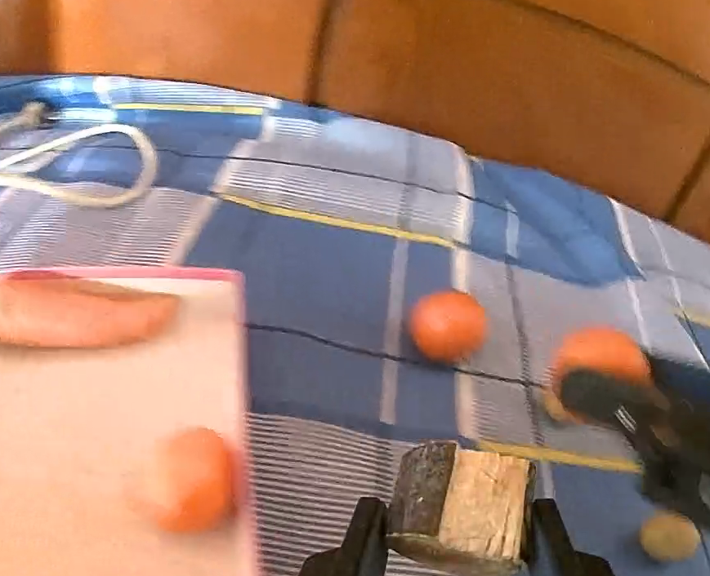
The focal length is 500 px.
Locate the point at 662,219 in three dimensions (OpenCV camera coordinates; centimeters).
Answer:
(33.1, -8.9, 47.8)

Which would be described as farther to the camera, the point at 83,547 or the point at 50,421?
the point at 50,421

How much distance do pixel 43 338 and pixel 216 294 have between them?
9.0cm

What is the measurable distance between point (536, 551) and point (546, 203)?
13.87 inches

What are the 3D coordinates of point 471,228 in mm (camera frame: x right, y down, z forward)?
(81, -43, 352)

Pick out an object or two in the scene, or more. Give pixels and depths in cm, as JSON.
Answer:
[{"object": "pink tray", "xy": [51, 506], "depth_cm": 15.9}]

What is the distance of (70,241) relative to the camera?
28.4 cm

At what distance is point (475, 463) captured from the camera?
0.10m

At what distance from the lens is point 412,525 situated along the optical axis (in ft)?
0.32

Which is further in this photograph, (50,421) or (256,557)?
(50,421)

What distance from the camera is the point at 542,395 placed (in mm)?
254

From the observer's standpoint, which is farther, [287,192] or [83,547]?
[287,192]

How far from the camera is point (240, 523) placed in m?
0.15

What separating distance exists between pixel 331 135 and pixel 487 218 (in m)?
0.16

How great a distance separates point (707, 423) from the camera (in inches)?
4.14

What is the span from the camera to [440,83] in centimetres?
42.5

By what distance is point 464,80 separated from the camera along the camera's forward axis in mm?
420

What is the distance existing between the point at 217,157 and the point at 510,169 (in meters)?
0.25
